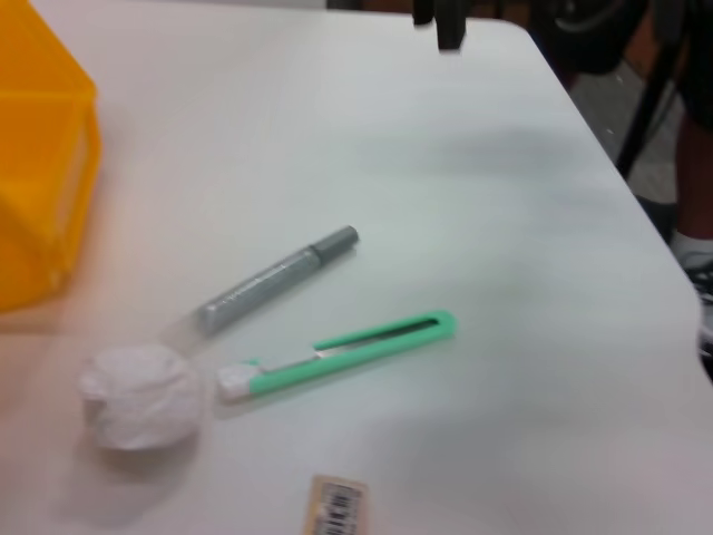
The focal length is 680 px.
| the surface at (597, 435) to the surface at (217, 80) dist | 38.0 cm |
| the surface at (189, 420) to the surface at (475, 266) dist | 18.9 cm |
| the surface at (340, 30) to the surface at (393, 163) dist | 21.3 cm |
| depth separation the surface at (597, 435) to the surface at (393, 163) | 15.3 cm |
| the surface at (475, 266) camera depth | 39.8 cm |
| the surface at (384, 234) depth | 41.3 cm |
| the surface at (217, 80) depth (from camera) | 53.3 cm |
